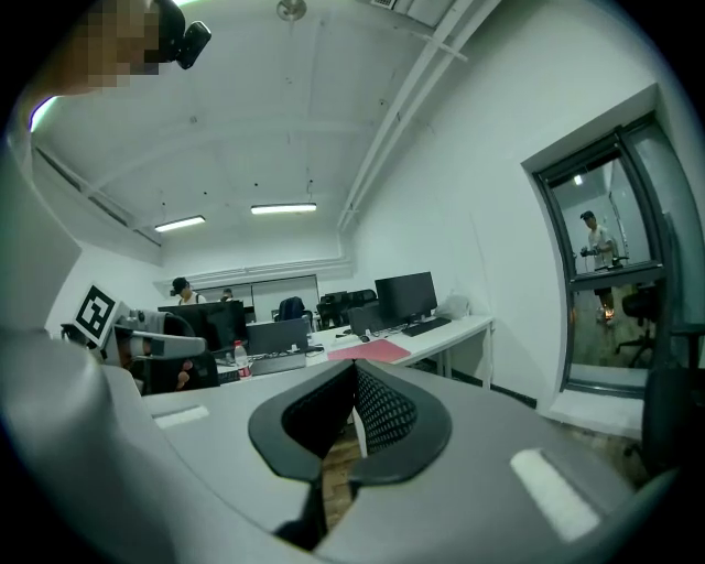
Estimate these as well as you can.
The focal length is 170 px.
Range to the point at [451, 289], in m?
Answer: I'd say 1.56 m.
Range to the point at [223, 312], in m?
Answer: I'd say 0.99 m.
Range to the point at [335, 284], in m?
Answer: I'd say 4.40 m.
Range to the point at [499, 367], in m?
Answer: I'd say 1.04 m.
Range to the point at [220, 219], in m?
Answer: I'd say 3.19 m.
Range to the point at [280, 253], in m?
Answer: I'd say 3.81 m.
